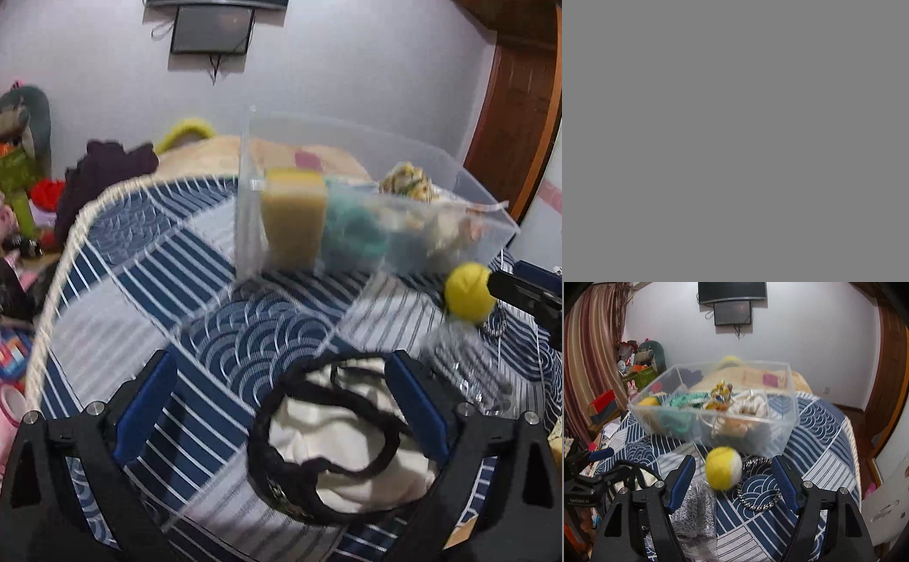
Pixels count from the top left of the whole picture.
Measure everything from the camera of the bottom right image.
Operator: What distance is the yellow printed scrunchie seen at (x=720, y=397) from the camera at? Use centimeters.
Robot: 17.8 cm
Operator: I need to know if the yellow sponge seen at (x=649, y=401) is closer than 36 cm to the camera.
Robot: yes
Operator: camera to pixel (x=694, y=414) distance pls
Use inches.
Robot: 5.6 in
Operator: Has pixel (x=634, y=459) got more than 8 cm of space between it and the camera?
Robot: yes
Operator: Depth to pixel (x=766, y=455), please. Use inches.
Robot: 6.5 in
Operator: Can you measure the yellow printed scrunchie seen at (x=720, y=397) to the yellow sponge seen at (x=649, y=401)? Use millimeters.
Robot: 122 mm
